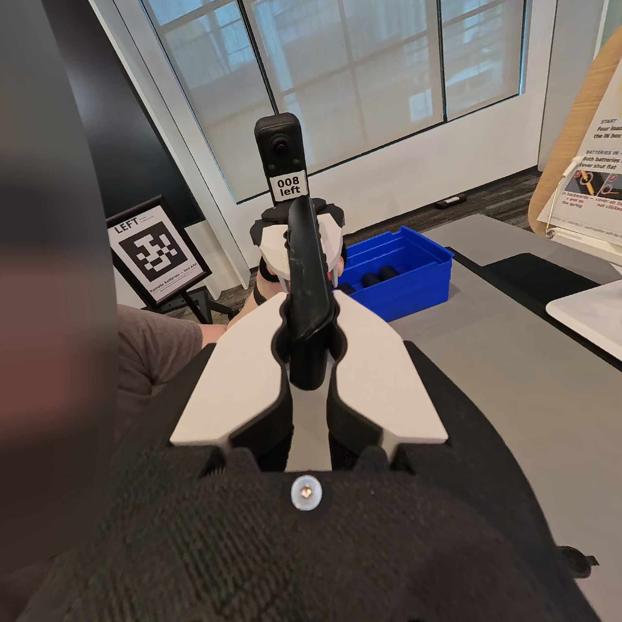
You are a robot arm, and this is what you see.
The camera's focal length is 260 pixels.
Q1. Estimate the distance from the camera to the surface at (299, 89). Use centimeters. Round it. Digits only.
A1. 237

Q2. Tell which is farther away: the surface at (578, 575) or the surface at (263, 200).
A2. surface at (263, 200)

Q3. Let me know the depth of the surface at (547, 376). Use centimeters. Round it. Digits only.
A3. 34

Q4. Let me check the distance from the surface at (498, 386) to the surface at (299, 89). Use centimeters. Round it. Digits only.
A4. 294

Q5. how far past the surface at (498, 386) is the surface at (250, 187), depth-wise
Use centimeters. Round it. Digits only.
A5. 239

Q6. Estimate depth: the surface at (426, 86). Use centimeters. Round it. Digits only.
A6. 242

